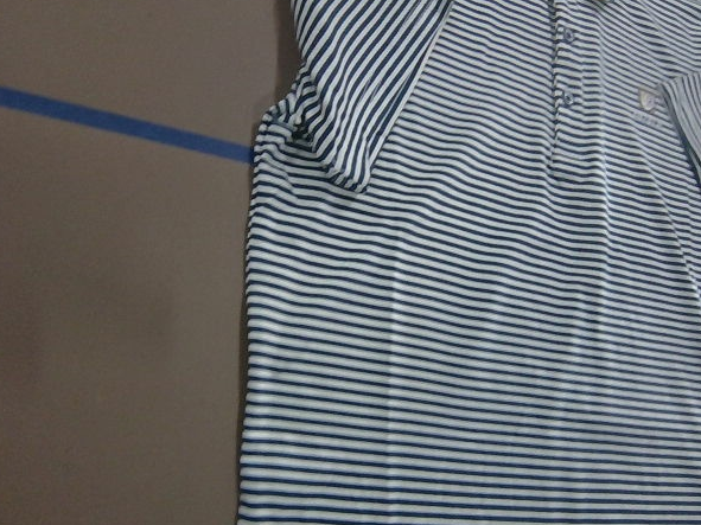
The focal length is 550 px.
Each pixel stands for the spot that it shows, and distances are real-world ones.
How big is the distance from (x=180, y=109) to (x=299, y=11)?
0.09 metres

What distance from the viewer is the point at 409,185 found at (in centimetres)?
34.2

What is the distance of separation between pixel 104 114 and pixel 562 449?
0.33m

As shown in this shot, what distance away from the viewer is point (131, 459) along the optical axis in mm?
253

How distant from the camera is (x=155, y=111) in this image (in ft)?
0.94

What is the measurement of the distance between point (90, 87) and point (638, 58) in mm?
420

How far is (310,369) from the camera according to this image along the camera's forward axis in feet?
0.96

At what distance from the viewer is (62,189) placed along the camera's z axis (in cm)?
26.1

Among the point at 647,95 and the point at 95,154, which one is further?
the point at 647,95

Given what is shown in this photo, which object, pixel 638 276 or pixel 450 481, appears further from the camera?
pixel 638 276

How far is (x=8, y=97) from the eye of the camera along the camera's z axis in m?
0.26

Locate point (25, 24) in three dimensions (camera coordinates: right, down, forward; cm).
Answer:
(-15.8, -11.6, 26.7)

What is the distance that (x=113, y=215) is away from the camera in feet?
0.88

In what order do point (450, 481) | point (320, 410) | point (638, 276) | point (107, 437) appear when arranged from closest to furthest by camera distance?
1. point (107, 437)
2. point (320, 410)
3. point (450, 481)
4. point (638, 276)

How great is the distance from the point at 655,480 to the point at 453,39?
33.4cm

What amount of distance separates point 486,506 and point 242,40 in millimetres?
304

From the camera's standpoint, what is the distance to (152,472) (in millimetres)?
256

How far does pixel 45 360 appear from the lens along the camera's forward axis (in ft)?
0.81

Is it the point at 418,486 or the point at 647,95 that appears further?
the point at 647,95

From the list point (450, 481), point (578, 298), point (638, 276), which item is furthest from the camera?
point (638, 276)

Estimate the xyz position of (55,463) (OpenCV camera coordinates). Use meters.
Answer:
(-0.130, 0.089, 0.240)

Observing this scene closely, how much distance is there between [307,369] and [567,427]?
7.20 inches

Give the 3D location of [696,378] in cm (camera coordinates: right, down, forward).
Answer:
(26.2, 8.8, 41.8)
